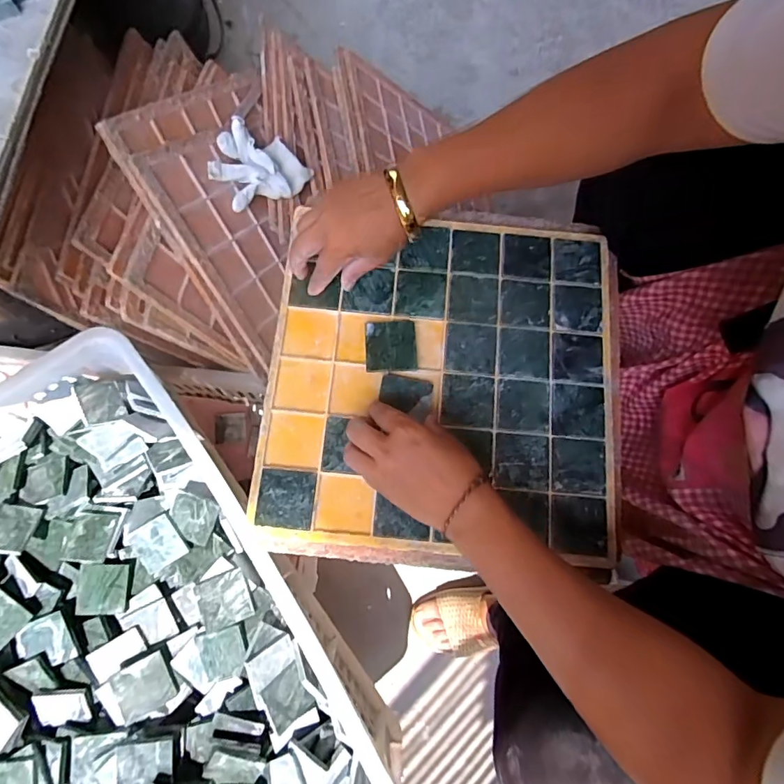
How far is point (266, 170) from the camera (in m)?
0.565
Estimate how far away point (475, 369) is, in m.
0.450
